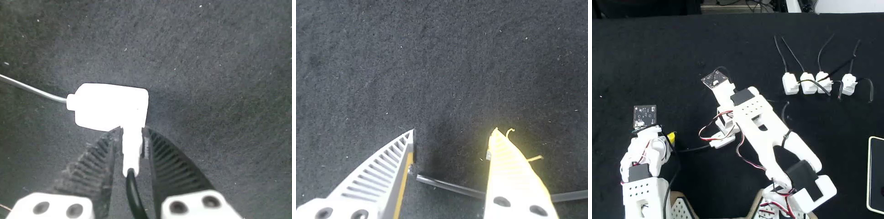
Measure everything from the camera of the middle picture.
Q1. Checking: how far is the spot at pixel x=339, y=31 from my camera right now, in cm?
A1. That's 16.6 centimetres.

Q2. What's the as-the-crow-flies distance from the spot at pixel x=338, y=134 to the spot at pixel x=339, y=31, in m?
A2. My estimate is 0.082 metres.

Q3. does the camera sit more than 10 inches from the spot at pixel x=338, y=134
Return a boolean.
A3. False

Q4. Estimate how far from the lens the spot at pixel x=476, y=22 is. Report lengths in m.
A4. About 0.158 metres from the camera.

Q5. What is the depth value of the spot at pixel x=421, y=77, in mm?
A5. Depth: 152 millimetres.

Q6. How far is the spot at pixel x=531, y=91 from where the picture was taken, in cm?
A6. 14.4 centimetres.

